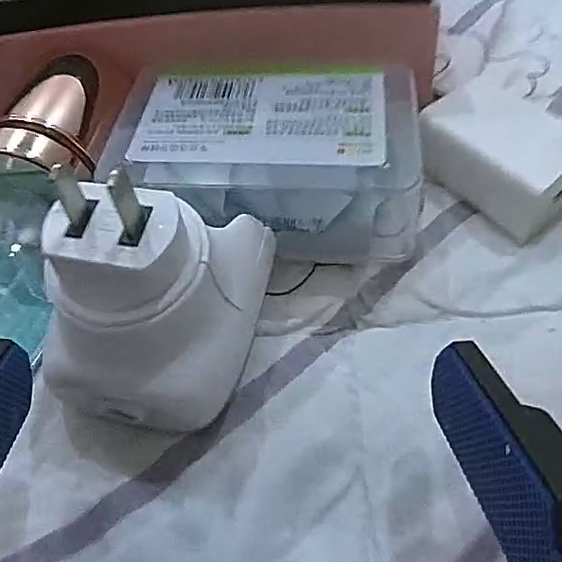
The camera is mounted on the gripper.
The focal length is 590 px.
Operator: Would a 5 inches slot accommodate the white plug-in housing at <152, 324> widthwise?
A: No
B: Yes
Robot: B
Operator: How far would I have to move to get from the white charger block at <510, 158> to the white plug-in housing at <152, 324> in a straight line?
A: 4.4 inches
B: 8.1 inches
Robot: A
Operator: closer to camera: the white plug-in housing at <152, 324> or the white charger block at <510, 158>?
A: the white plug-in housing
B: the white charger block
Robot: A
